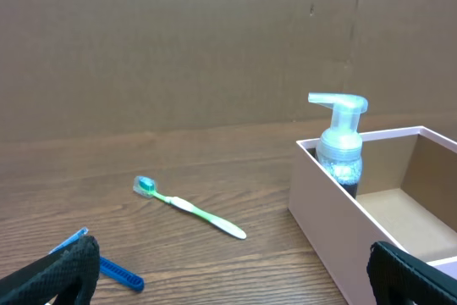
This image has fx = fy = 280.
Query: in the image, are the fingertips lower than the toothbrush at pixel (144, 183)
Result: yes
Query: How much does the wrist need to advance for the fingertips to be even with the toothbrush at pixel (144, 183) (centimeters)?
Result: 26.3 cm
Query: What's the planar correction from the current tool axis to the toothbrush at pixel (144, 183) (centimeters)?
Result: 13.2 cm left and 13.9 cm down
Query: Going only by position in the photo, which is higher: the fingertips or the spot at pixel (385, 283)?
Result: the fingertips
